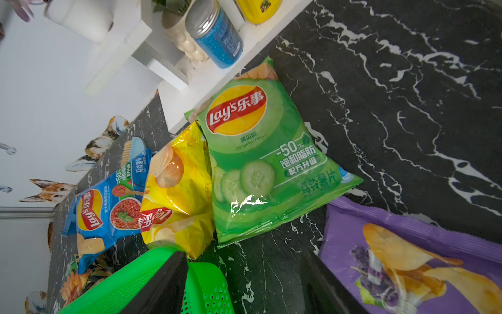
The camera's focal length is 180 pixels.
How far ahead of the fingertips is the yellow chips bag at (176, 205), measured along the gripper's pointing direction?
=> 13.1 cm or so.
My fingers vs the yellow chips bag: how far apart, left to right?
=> Best guess: 9.6 cm to the left.
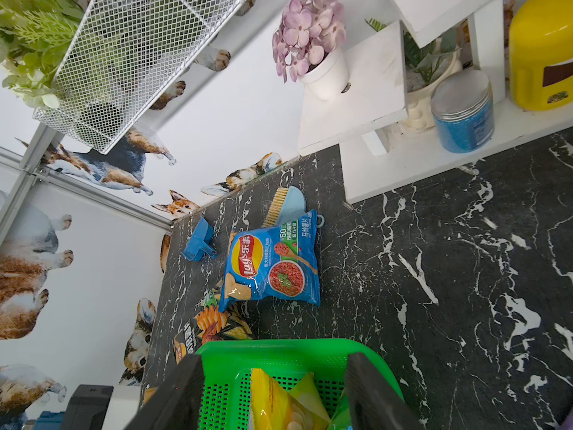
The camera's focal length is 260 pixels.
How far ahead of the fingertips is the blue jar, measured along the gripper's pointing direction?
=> 29.1 cm or so.
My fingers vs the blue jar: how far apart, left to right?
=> Best guess: 23.2 cm to the right.
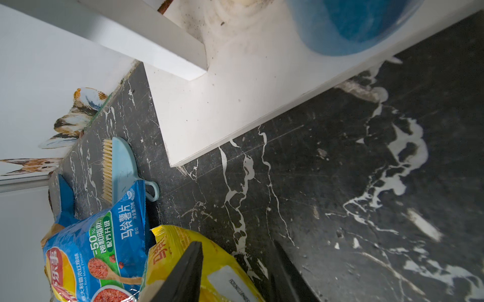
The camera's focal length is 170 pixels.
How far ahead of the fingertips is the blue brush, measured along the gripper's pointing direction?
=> 17.6 cm or so.
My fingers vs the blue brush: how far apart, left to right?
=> Best guess: 19.3 cm to the left.
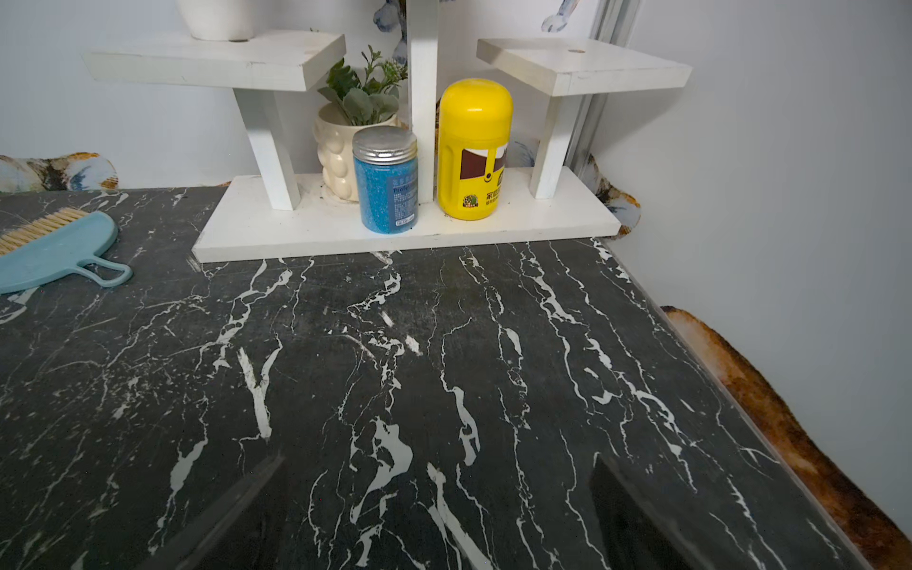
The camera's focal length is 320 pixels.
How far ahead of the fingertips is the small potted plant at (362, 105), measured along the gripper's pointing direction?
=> 31.0 cm or so.
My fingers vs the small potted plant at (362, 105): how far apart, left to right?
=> Best guess: 8.6 cm to the left.
